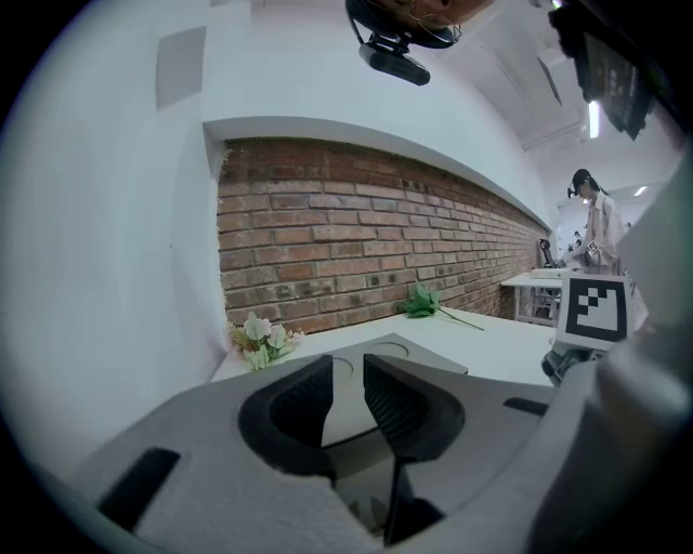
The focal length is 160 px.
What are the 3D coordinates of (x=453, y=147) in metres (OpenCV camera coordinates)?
(0.516, -0.628, 0.590)

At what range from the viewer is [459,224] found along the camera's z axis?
2.607ft

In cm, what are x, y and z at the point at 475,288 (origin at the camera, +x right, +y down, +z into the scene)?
(78.4, 7.7, 84.6)

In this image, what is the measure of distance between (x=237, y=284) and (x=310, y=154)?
1.701ft

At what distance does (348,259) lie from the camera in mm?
564

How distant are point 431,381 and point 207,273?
1.670 feet

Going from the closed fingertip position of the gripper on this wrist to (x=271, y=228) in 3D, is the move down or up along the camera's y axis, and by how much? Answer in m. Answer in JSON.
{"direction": "up", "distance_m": 0.201}

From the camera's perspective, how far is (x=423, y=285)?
0.69 meters

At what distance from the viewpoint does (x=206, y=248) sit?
1.181 ft

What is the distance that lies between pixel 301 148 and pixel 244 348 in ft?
2.21

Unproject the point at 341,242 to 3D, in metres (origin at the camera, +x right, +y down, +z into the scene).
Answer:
(-0.020, -0.115, 0.558)

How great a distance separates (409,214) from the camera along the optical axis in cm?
66.4

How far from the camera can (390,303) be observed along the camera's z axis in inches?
24.51

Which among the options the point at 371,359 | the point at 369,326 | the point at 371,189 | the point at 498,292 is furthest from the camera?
the point at 498,292

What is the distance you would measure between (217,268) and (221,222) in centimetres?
14.6

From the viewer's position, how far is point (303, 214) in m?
0.51

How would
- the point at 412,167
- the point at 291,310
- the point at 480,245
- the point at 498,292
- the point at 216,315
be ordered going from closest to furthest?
the point at 216,315
the point at 291,310
the point at 412,167
the point at 480,245
the point at 498,292

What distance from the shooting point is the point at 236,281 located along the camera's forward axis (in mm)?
438

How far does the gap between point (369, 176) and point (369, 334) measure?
594 millimetres

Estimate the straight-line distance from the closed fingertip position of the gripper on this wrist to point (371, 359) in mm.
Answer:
14

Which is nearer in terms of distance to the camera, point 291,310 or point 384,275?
point 291,310

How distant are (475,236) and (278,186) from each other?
1104 mm

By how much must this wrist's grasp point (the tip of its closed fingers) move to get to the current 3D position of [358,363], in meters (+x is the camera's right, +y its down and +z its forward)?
(0.011, 0.094, 0.145)

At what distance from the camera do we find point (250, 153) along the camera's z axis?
43.9cm

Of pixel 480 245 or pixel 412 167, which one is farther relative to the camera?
pixel 480 245

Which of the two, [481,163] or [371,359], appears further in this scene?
[481,163]

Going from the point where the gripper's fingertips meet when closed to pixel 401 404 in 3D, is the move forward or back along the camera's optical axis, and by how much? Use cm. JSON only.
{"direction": "back", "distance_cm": 4.5}
